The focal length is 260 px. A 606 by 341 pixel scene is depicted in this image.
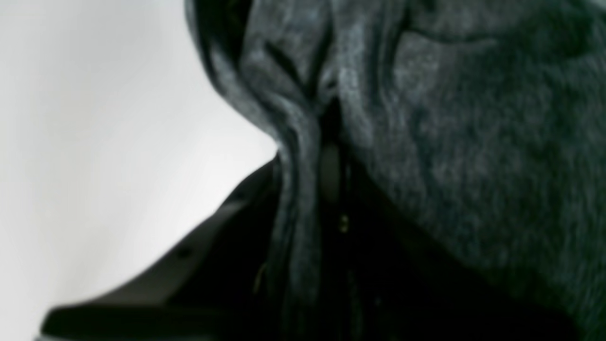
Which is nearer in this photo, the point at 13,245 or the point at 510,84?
the point at 510,84

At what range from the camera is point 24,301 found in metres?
0.157

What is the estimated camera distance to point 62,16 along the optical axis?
133mm

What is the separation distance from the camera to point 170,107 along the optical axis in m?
0.132

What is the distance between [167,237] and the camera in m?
0.143

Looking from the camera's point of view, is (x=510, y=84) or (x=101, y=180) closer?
(x=510, y=84)

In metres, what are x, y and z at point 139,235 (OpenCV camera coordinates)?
(-0.094, 0.034, 0.142)

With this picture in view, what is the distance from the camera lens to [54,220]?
0.147 meters

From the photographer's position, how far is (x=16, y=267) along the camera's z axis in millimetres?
155

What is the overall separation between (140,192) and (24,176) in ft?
0.245

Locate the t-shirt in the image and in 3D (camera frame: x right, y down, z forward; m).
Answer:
(473, 142), at (0.065, -0.012, 0.101)

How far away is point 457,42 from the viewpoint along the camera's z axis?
103 mm

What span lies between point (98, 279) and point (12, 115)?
106mm

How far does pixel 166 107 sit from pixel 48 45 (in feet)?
0.249

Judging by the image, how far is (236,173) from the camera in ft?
0.437

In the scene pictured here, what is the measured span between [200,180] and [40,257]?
0.382 ft

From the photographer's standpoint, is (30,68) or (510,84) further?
(30,68)

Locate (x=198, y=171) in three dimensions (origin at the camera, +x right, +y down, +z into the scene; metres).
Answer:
(-0.057, -0.001, 0.135)
